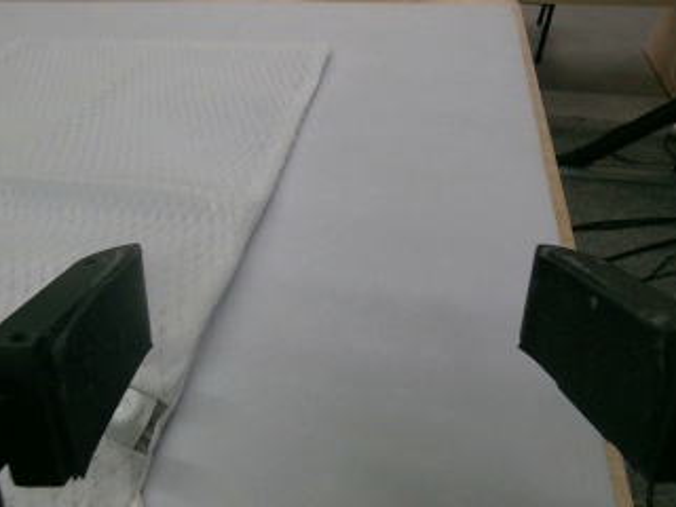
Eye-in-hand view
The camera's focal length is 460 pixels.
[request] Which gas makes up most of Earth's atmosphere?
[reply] Nitrogen
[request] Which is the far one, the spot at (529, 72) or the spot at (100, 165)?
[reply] The spot at (529, 72).
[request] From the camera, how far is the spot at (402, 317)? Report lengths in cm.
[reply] 17.2cm.
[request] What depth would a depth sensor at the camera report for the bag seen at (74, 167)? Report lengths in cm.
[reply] 25.5cm.
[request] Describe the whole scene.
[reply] A white, textured mesh-like fabric item lies flat on the left side of a table with a pale surface. Two black gripper fingers reach in from the left and right edges of the view. Beyond the right side of the table, a grey floor with dark cables and a black leg or support can be seen.
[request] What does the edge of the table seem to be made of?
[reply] Light-coloured wood
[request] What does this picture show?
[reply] A robot gripper's two black fingers are open above a pale tabletop with a white mesh-like fabric item on it.
